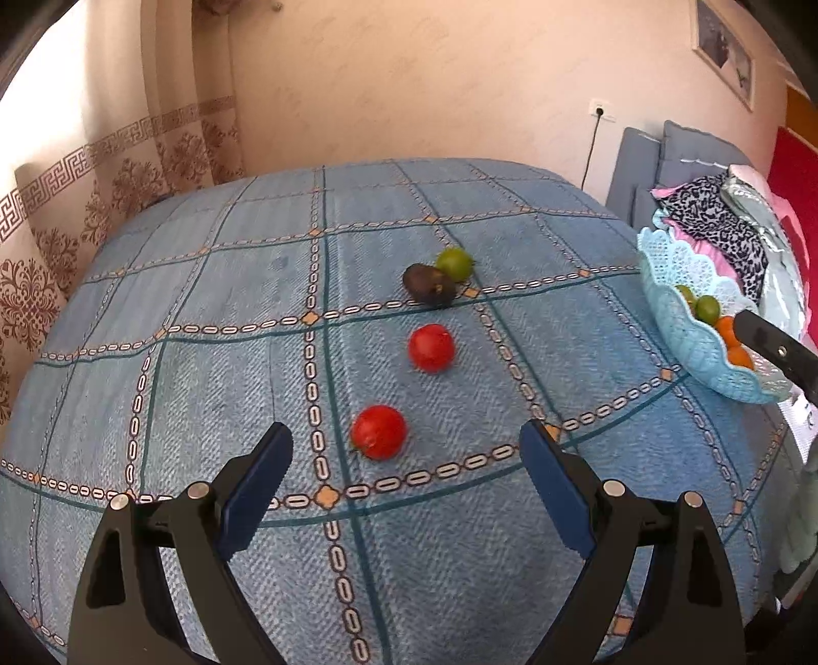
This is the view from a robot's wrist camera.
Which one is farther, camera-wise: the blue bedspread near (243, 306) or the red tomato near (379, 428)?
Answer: The blue bedspread
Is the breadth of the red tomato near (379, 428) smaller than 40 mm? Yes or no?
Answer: Yes
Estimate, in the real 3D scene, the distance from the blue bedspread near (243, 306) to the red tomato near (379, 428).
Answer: Around 0.158 m
